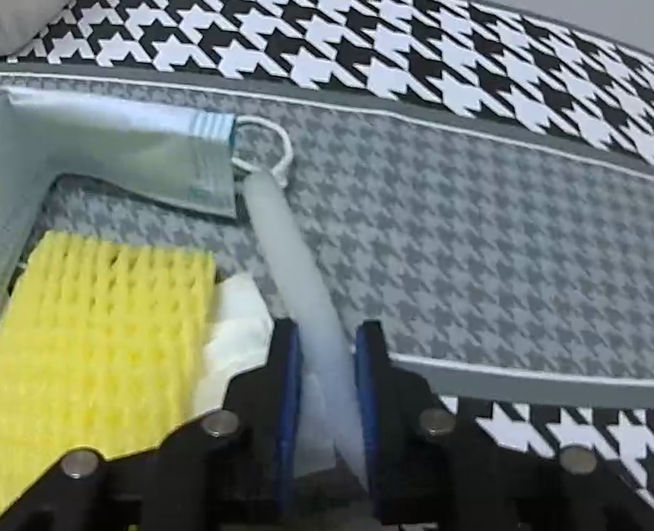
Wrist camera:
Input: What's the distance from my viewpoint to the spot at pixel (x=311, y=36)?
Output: 21.8 centimetres
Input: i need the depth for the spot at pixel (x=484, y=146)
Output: 18.6 centimetres
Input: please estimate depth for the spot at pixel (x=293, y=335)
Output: 11.4 centimetres
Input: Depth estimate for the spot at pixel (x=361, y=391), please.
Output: 10.2 centimetres
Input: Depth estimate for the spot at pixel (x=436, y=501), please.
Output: 6.9 centimetres
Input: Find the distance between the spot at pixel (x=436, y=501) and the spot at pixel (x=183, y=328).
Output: 8.3 centimetres
